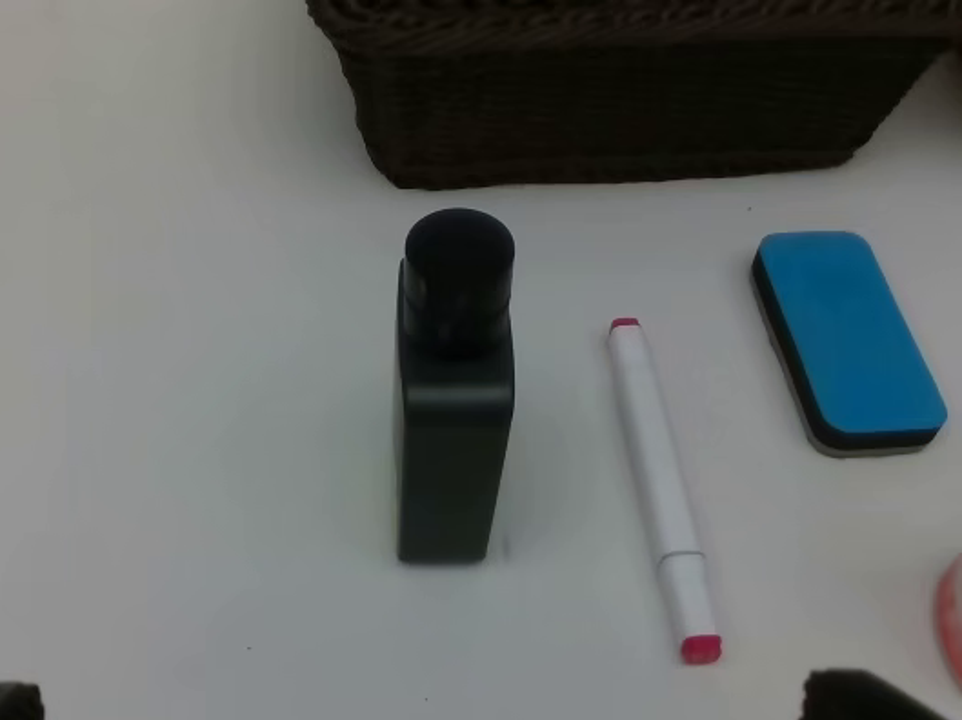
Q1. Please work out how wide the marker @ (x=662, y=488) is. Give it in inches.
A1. 0.7 in

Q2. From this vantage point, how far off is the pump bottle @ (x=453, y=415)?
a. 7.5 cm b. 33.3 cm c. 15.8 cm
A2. b.

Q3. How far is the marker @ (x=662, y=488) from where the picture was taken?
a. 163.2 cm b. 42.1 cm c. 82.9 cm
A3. b.

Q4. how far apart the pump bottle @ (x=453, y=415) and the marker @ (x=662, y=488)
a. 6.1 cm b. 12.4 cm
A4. b.

